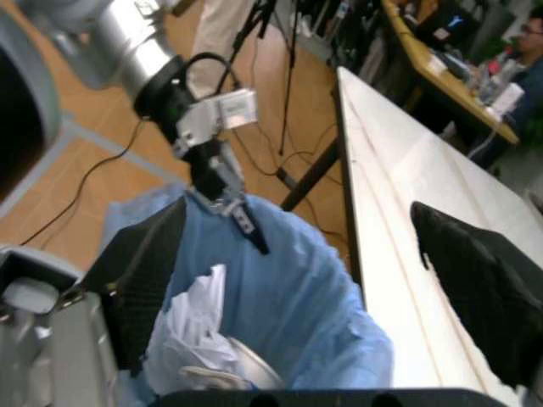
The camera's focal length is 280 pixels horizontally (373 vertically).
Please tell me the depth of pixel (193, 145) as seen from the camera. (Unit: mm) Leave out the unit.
317
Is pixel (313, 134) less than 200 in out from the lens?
yes
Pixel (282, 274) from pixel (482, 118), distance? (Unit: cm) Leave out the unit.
177.8
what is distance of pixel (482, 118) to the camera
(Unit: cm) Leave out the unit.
157.2
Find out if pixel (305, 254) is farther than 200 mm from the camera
yes
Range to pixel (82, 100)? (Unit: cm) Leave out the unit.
122.3
